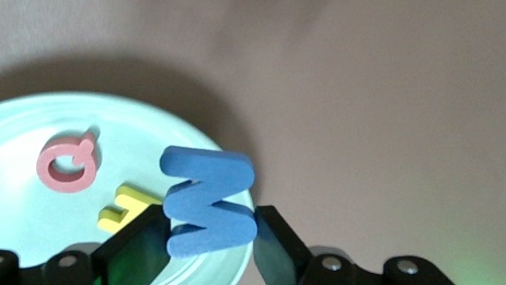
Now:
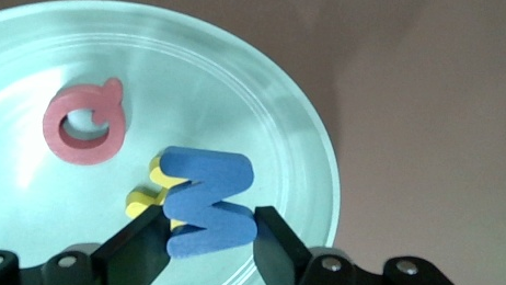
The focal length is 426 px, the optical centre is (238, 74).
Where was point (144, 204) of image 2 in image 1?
[111, 219]
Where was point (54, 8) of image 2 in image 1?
[42, 100]
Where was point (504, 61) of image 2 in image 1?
[393, 118]
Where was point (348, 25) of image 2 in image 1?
[266, 94]
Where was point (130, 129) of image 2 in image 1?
[101, 168]
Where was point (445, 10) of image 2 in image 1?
[342, 82]
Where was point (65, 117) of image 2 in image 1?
[52, 161]
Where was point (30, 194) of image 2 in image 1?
[26, 212]
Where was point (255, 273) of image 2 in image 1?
[198, 270]
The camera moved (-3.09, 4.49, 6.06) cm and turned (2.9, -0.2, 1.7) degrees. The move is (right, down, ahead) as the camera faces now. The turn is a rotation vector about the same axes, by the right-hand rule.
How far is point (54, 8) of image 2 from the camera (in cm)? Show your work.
In image 1: (42, 100)
Lens distortion: small
With the camera's turn undone = (42, 100) rotated by (-2.9, 0.2, -1.7) degrees = (44, 127)
Shift in y = 127 − 8 = 119 px
Pixels from centre = 127 − 74 = 53 px
Depth = (focal length × move down − pixels from centre × move ahead) ÷ shift = (426 × 4.49 − 53 × 6.06) ÷ 119 = (1912.74 − 321.18) ÷ 119 = 1591.56 ÷ 119 = 13.4 cm
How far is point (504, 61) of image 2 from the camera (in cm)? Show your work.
In image 1: (393, 118)
Lens distortion: small
With the camera's turn undone = (393, 118) rotated by (-2.9, 0.2, -1.7) degrees = (397, 135)
Shift in x = 397 − 504 = -107 px
Pixels from centre = 397 − 238 = 159 px
Depth = (focal length × move right − pixels from centre × move ahead) ÷ shift = (426 × (-3.09) − 159 × 6.06) ÷ (-107) = (-1316.34 − 963.54) ÷ (-107) = -2279.88 ÷ (-107) = 21.3 cm
